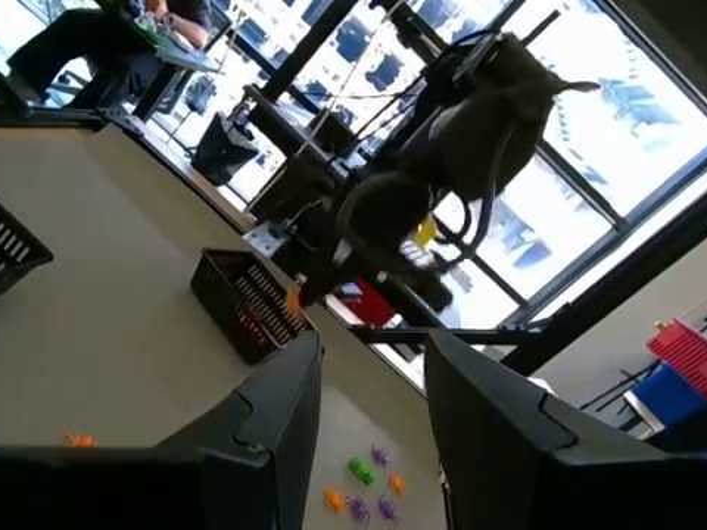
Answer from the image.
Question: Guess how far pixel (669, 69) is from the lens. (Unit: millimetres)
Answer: 3025 millimetres

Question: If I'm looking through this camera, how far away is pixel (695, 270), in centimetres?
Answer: 303 centimetres

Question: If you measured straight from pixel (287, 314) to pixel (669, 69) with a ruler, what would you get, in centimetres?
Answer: 336 centimetres

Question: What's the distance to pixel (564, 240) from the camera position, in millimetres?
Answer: 3400 millimetres

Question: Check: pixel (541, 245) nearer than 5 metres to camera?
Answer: yes

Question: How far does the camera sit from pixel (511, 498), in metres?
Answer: 0.07 metres

